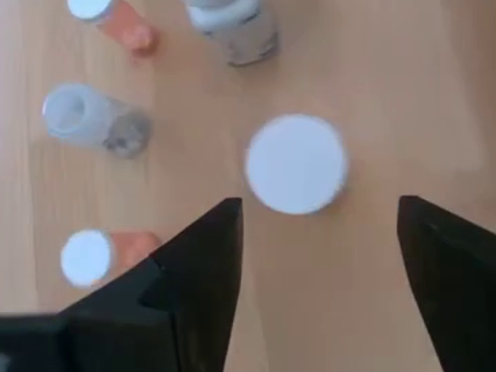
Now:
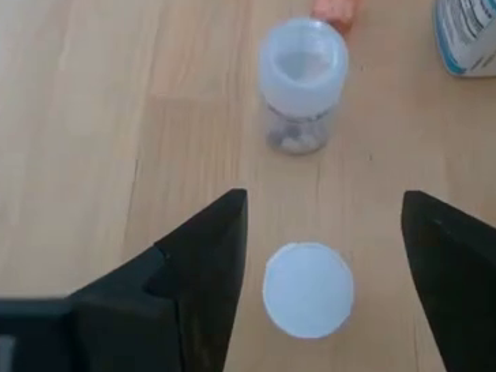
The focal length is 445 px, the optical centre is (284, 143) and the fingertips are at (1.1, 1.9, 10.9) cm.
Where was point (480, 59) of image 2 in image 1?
[231, 56]
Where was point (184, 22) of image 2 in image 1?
[41, 77]
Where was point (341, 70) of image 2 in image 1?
[96, 110]
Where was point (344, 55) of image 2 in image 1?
[97, 99]
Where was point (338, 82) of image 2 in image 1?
[99, 118]
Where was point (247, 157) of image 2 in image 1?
[99, 167]
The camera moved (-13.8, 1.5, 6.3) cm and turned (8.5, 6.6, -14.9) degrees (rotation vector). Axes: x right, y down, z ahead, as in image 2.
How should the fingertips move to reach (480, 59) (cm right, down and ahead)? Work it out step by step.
Same point in image 1: (231, 56)
Lens distortion: small
Corrected for the turn = (231, 56) rotated by (-8.5, -6.6, 14.9) degrees = (196, 104)
Shift in x = 196 − 480 = -284 px
Pixels from centre = 196 − 284 = -88 px
Depth = (focal length × move right − pixels from centre × move ahead) ÷ shift = (445 × (-13.8) − (-88) × 6.3) ÷ (-284) = (-6141 − (-554.4)) ÷ (-284) = -5586.6 ÷ (-284) = 19.7 cm
Right of the camera = (x − centre x) × depth ÷ focal length = (480 − 284) × 19.7 ÷ 445 = 8.7 cm
Down from the camera = (y − centre y) × depth ÷ focal length = (59 − 143) × 19.7 ÷ 445 = -3.7 cm
From the fingertips = (right, down, depth) − fingertips = (8.7, -3.7, 19.7) − (1.1, 1.9, 10.9) = (7.6, -5.6, 8.8) cm
If I closed now, would that point be between the fingertips? no
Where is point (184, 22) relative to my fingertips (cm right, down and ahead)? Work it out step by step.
Same point in image 1: (41, 77)
Lens distortion: small
Corrected for the turn = (41, 77) rotated by (-8.5, -6.6, 14.9) degrees = (-5, 71)
Shift in x = -5 − 184 = -189 px
Pixels from centre = -5 − 284 = -289 px
Depth = (focal length × move right − pixels from centre × move ahead) ÷ shift = (445 × (-13.8) − (-289) × 6.3) ÷ (-189) = (-6141 − (-1820.7)) ÷ (-189) = -4320.3 ÷ (-189) = 22.9 cm
Right of the camera = (x − centre x) × depth ÷ focal length = (184 − 284) × 22.9 ÷ 445 = -5.1 cm
Down from the camera = (y − centre y) × depth ÷ focal length = (22 − 143) × 22.9 ÷ 445 = -6.2 cm
From the fingertips = (right, down, depth) − fingertips = (-5.1, -6.2, 22.9) − (1.1, 1.9, 10.9) = (-6.2, -8.1, 12.0) cm
If I closed now, would that point be between the fingertips? no
